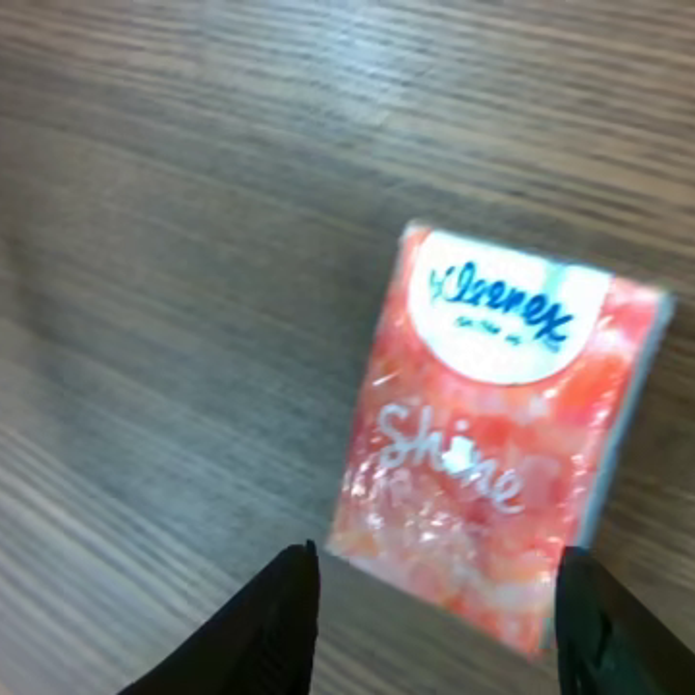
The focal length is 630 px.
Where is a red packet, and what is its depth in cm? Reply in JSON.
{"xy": [516, 338], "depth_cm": 11.4}
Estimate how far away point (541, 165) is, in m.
0.142
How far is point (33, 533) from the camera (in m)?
0.213
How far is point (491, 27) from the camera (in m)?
0.145
